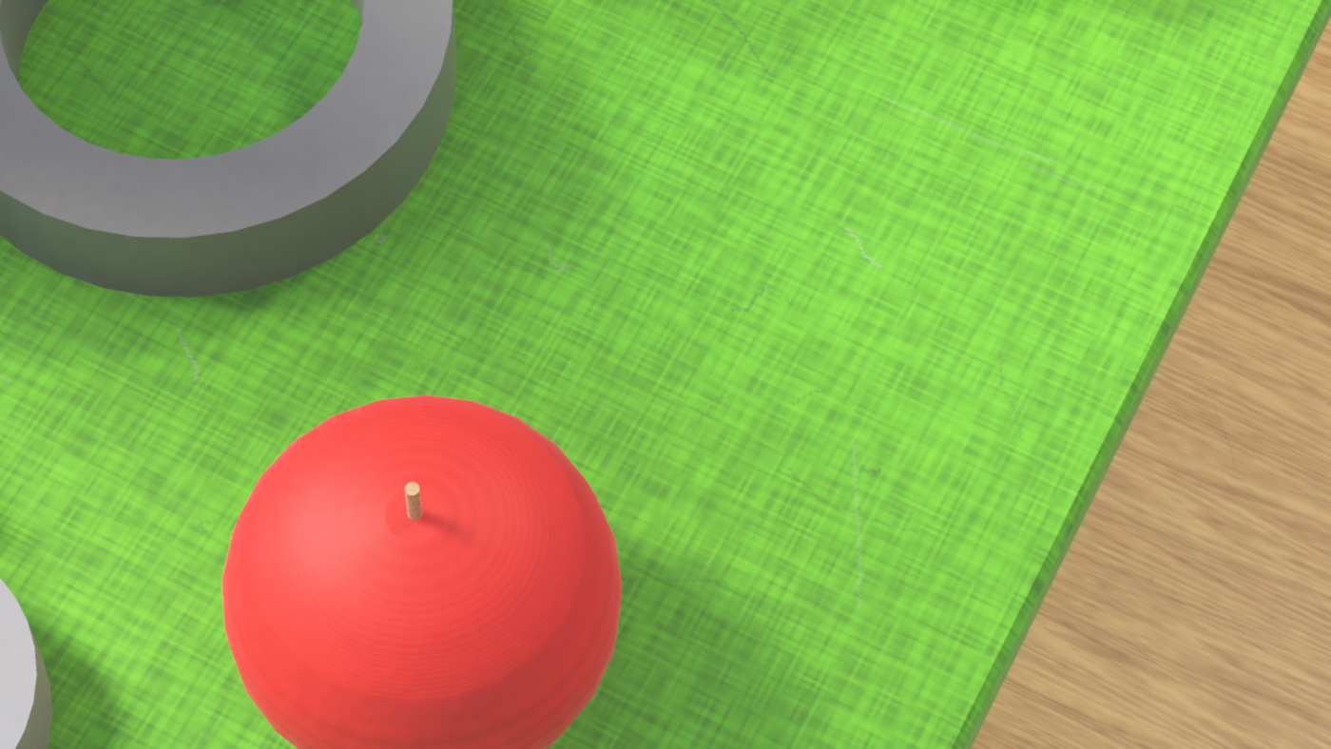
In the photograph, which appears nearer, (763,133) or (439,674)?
(439,674)

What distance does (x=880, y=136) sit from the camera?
2.076 ft

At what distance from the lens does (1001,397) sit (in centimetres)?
60.4

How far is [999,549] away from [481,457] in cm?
12.1

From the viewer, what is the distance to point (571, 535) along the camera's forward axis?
0.523m

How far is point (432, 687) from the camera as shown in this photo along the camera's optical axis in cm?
50.9

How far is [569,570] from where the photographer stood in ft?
1.705

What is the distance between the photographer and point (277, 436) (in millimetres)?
594

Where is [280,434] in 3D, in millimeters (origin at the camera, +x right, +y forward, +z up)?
(-78, 594, -12)

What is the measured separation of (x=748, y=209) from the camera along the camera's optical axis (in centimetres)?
62.3

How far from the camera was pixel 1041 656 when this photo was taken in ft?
4.423

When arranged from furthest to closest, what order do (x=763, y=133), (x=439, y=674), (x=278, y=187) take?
(x=763, y=133)
(x=278, y=187)
(x=439, y=674)

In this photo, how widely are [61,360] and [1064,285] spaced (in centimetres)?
20.9

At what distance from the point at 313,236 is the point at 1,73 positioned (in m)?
0.073

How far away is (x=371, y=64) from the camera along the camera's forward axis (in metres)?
0.609

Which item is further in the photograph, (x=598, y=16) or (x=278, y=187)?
(x=598, y=16)

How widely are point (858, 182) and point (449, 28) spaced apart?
0.305 feet

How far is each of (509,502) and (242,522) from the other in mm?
51

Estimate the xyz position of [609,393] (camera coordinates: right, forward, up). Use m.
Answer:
(-0.011, 0.601, -0.004)

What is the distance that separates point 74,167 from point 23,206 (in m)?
0.013

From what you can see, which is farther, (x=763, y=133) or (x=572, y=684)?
(x=763, y=133)

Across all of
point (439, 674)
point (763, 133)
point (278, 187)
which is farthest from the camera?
point (763, 133)

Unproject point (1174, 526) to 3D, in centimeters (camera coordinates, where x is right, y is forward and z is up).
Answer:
(24.0, 138.2, -7.1)
